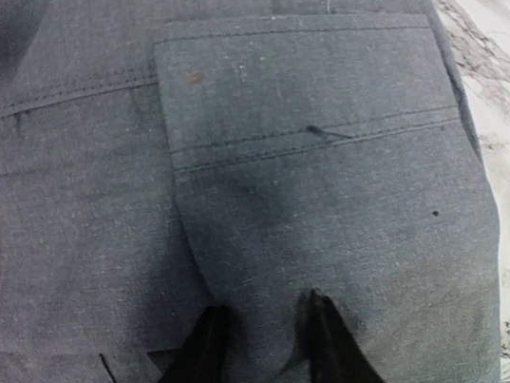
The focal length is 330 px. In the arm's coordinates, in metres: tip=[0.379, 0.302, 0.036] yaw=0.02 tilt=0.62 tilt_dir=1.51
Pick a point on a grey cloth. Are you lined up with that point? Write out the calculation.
Grey cloth: pixel (222, 116)
Going straight down, the gripper lands at: (257, 320)
Error right in the image ≈ -0.011 m
Error up in the image ≈ 0.064 m
Image right, in the arm's axes = (cos(yaw), sin(yaw)) = (cos(0.02), sin(0.02)) = (1.000, 0.020)
Image up, in the arm's axes = (-sin(yaw), cos(yaw)) = (-0.020, 1.000)
Move = error right · image right + error up · image up = -0.011 · (1.000, 0.020) + 0.064 · (-0.020, 1.000) = (-0.012, 0.064) m
New position = tip + move = (0.379, 0.302) + (-0.012, 0.064) = (0.367, 0.366) m
Length of the move = √((-0.012)² + 0.064²) = 0.065 m
Lined up (within 0.02 m)? 0.065 ≥ 0.02, so no
